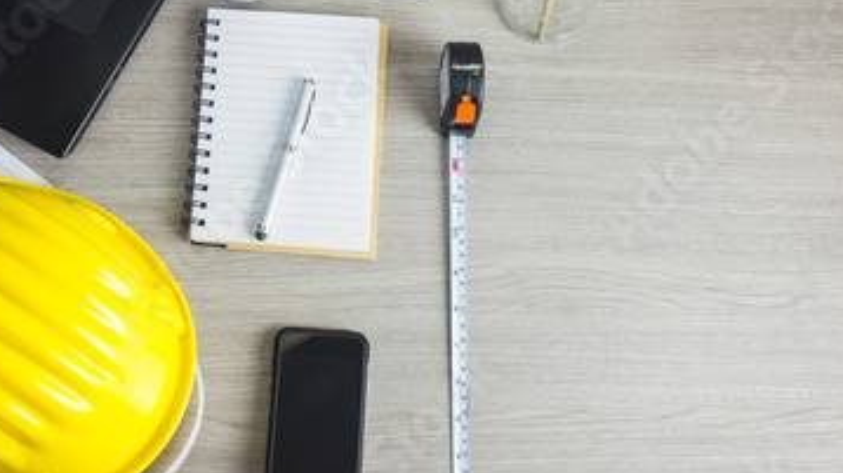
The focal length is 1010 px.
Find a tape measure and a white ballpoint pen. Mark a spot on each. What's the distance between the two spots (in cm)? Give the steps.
Tape measure: pixel (460, 132), depth ≈ 79.7 cm
White ballpoint pen: pixel (288, 156), depth ≈ 79.1 cm
Gap in the image plane ≈ 13.8 cm
Depth gap = 79.7 − 79.1 = 0.6 cm
Straight-line distance = √(gap in the image plane² + depth gap²) = √(13.8² + 0.6²) = 13.8 cm
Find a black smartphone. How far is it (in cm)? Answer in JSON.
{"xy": [316, 424], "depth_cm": 76.3}
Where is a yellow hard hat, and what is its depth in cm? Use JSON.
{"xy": [5, 335], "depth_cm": 63.0}
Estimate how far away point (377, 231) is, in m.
0.795
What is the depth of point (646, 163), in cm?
79.9
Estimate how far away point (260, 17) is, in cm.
82.8
